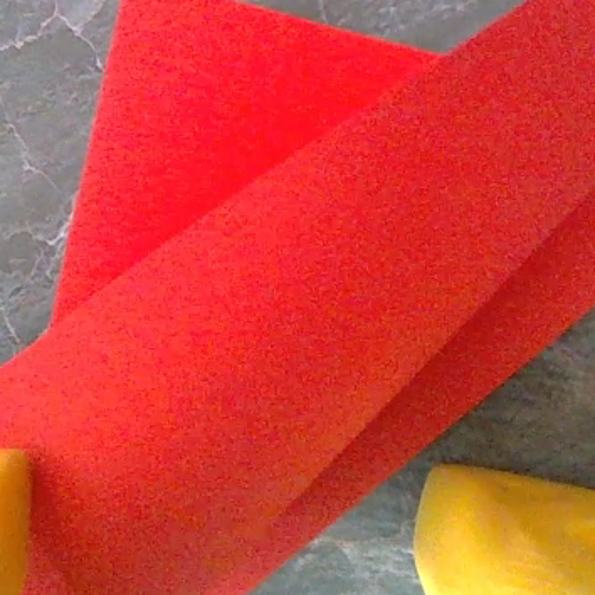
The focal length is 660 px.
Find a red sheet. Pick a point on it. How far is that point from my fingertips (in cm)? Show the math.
Where the fingertips would meet: pixel (237, 482), depth ≈ 9.3 cm
Red sheet: pixel (301, 241), depth ≈ 7.8 cm
Forward = object depth - fingertip depth = 7.8 - 9.3 = -1.5 cm
Right of the fingertips ≈ 0.8 cm
Down from the fingertips ≈ -3.4 cm
Total distance = √(forward² + right² + down²) = √((-1.5)² + 0.8² + (-3.4)²) = 3.8 cm
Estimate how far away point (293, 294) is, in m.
0.079
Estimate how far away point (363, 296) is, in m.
0.077
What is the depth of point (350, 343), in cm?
7.8
